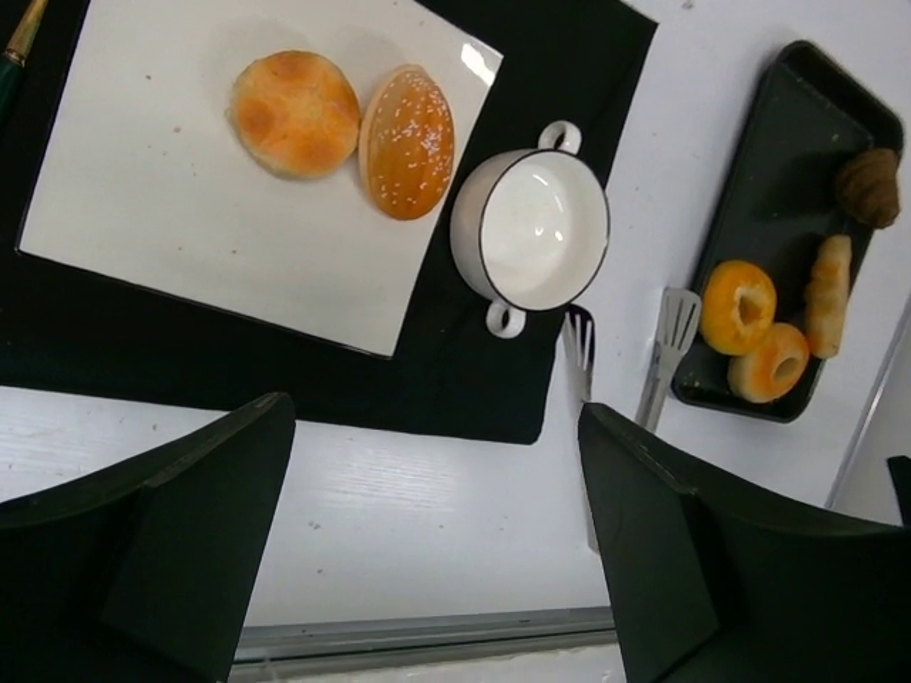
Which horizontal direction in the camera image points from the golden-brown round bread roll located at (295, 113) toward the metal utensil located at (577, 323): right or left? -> right
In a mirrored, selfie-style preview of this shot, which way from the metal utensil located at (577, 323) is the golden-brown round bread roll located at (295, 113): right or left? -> right
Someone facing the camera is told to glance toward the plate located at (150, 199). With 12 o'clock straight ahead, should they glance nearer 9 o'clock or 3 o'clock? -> 3 o'clock
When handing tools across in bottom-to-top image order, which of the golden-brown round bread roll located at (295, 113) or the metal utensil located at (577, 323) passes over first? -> the metal utensil
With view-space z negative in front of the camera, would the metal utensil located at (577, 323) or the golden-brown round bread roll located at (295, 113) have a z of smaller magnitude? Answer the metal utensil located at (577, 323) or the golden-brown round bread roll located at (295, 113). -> the golden-brown round bread roll
